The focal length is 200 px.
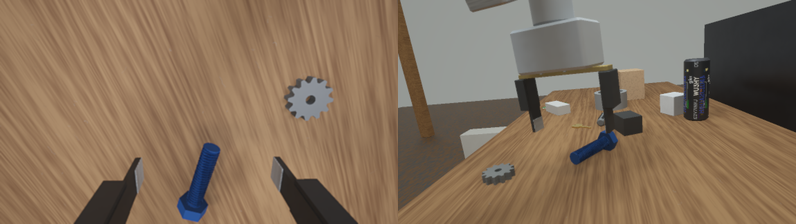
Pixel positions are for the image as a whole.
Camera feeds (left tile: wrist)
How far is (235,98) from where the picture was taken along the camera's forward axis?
0.694 ft

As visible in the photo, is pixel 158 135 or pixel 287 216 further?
pixel 287 216

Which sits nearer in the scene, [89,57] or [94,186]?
[89,57]

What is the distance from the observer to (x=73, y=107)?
22.0cm

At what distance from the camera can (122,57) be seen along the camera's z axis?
201mm

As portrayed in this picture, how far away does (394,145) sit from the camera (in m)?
0.225

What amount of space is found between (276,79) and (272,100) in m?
0.022

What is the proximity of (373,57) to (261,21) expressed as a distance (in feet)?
0.379

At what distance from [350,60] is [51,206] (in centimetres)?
39.4

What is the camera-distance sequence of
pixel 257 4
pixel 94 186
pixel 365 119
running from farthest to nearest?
pixel 94 186
pixel 365 119
pixel 257 4

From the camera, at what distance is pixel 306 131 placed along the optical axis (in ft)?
0.728

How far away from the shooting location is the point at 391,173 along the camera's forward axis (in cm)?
23.7

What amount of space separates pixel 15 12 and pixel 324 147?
0.346 meters

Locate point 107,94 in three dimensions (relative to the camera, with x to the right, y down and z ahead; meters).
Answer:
(-0.098, -0.018, 0.214)

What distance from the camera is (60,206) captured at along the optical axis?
0.874 feet

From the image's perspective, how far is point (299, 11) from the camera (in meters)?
0.183

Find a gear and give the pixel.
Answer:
[314,100]

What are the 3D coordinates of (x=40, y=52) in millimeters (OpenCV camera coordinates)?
(-160, -59, 201)

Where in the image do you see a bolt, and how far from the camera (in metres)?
(199,185), 0.220 metres
